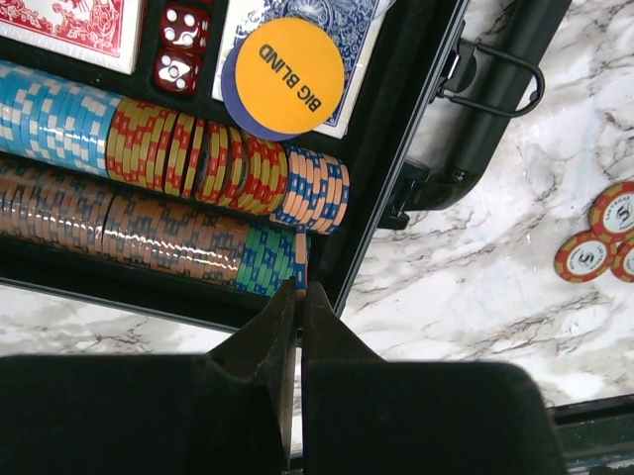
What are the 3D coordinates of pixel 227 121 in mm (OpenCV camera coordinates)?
(-44, -58, 185)

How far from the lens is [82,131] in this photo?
0.541 ft

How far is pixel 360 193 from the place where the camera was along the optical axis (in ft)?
0.619

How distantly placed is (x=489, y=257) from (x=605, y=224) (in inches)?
2.86

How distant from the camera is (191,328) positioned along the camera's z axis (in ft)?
0.899

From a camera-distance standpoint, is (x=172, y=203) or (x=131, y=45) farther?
(x=172, y=203)

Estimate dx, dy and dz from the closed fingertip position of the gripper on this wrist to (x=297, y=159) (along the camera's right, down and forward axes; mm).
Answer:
(-4, -58, 35)

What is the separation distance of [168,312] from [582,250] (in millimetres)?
261

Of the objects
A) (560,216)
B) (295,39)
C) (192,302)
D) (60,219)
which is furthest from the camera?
(560,216)

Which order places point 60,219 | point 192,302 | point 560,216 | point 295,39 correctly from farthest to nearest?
1. point 560,216
2. point 192,302
3. point 60,219
4. point 295,39

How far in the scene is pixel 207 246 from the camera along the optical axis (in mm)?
196

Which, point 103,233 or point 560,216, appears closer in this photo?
point 103,233

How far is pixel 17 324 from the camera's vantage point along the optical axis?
0.877 feet

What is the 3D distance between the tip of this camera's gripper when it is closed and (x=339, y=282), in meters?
0.058

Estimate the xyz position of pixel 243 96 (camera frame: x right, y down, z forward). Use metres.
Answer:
(-0.034, -0.065, 0.172)

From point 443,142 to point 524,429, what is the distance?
0.210m

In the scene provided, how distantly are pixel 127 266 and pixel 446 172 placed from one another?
179 mm

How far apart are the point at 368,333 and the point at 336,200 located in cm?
13.5

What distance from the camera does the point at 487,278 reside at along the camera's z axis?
265 mm

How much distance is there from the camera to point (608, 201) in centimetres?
23.7

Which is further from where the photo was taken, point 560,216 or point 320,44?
point 560,216

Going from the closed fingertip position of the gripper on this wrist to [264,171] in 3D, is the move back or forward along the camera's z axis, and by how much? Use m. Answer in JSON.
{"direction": "forward", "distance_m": 0.034}

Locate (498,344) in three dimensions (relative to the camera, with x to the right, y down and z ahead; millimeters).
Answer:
(137, 78, 294)

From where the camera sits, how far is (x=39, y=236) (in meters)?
0.185

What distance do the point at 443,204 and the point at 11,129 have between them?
20.5 centimetres

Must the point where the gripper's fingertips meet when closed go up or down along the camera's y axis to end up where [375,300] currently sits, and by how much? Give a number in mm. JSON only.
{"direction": "down", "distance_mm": 22}

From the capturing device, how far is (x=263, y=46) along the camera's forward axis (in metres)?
0.163
